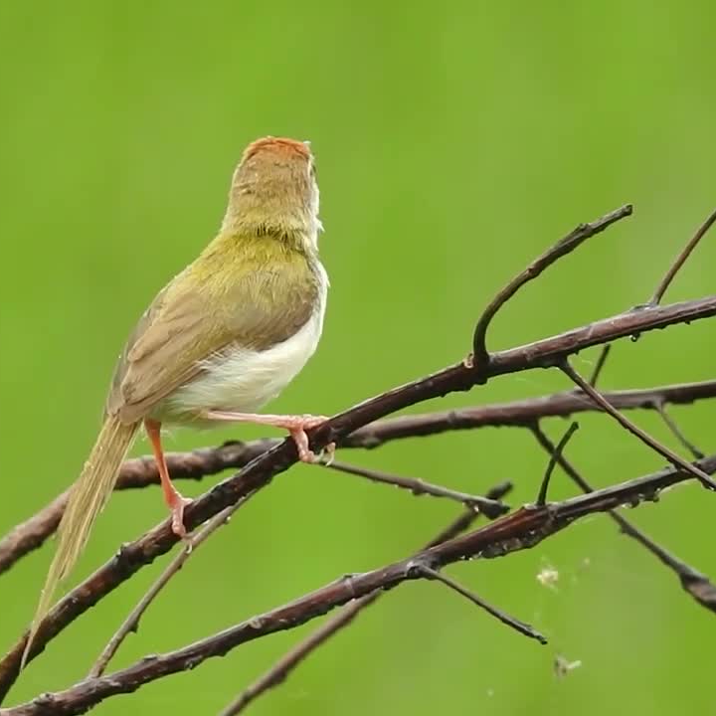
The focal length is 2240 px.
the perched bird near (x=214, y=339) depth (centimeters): 49.0
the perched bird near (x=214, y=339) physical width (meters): 0.045
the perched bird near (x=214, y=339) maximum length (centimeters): 12.9
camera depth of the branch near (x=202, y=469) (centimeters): 48.6
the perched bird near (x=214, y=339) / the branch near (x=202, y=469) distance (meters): 0.029
